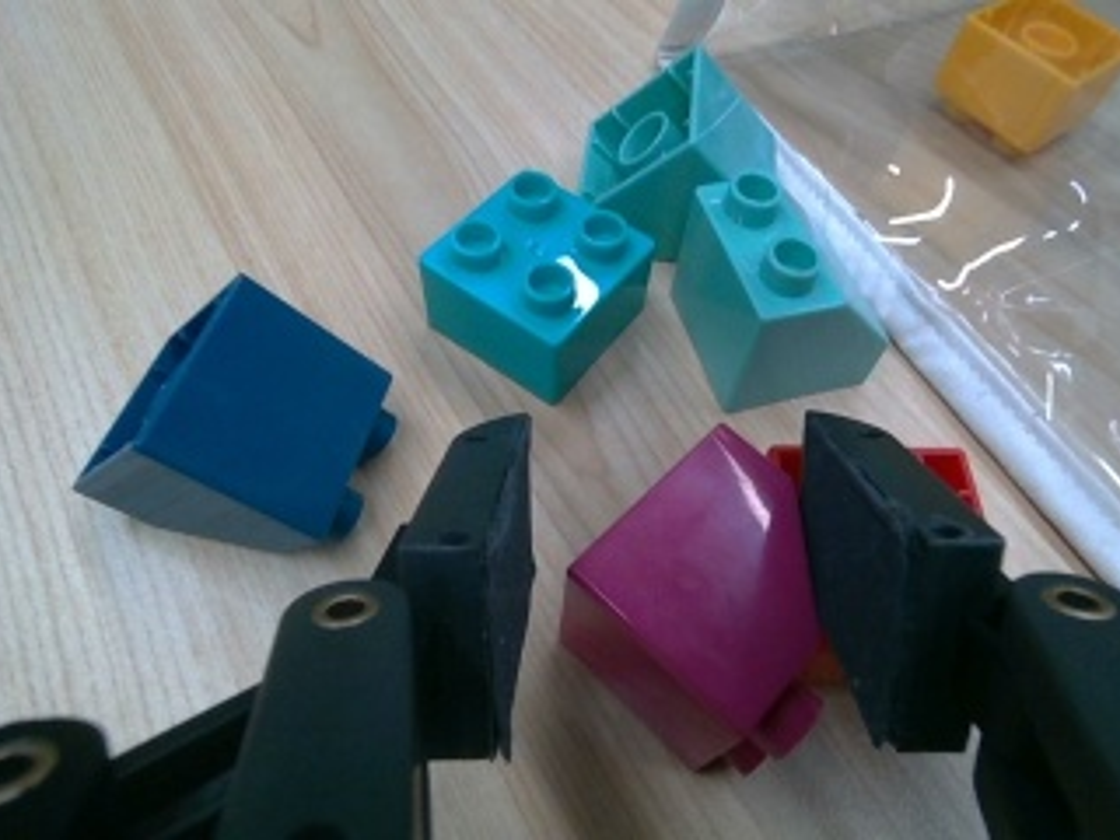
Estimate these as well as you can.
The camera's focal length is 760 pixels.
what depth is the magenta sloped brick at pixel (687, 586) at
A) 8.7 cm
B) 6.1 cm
A) 8.7 cm
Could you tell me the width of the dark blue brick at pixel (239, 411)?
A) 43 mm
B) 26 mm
A) 43 mm
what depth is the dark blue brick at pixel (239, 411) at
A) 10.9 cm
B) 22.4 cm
A) 10.9 cm
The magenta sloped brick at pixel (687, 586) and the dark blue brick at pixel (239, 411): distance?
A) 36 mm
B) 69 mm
B) 69 mm
